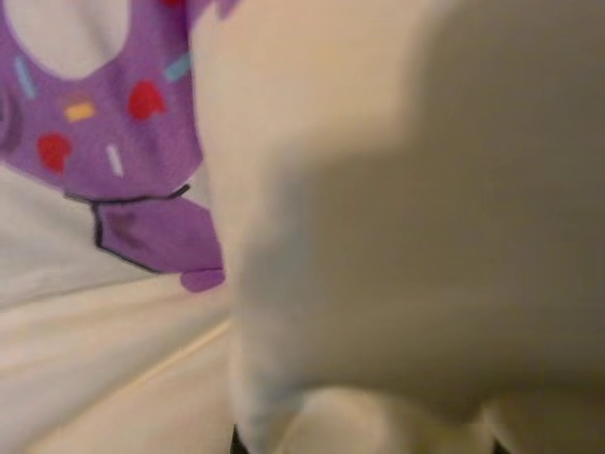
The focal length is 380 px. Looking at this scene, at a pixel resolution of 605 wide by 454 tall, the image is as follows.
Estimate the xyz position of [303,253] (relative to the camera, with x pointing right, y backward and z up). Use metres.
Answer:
(0.000, -0.060, -0.005)

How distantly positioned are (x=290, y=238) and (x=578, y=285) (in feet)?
0.141

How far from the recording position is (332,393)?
0.062m

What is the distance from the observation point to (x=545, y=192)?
0.064 m

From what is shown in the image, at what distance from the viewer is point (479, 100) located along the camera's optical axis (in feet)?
0.181

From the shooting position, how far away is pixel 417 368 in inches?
2.30

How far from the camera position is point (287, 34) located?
0.072m

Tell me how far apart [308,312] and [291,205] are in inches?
0.68

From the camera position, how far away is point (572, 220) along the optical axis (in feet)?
0.192

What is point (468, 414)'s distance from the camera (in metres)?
0.058

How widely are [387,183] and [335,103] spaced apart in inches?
0.59

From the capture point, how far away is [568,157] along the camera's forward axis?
83 mm

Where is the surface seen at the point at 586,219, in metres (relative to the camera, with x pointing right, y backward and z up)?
(0.042, -0.057, 0.000)

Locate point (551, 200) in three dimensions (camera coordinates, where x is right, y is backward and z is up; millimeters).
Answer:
(42, -64, 4)

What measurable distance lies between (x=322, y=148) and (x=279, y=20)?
25 millimetres

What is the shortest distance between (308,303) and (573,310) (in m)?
0.039

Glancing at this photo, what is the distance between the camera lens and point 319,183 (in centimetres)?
6.0

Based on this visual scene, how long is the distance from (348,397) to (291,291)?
0.063 ft
